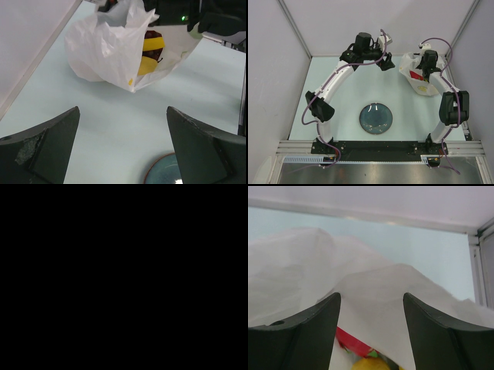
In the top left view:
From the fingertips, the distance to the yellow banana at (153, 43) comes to 397 millimeters.
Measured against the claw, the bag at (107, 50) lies left.
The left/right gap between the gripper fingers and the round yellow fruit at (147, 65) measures 75 millimeters to the right.
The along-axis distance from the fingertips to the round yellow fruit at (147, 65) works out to 283 millimeters.
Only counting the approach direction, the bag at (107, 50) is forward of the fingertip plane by 102 millimeters.
